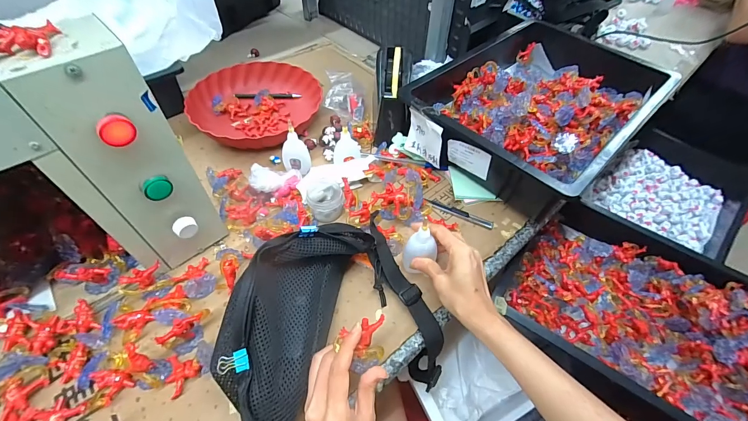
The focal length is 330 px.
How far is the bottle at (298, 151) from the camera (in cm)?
54.2
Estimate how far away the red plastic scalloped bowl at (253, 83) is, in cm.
66.0
